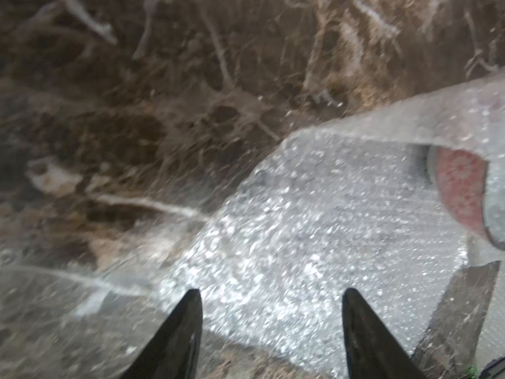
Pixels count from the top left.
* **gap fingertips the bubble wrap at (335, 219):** 10.0 cm.
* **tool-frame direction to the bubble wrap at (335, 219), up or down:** Down.
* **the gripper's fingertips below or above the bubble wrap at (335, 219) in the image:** Below.
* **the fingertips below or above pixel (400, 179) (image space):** Below.
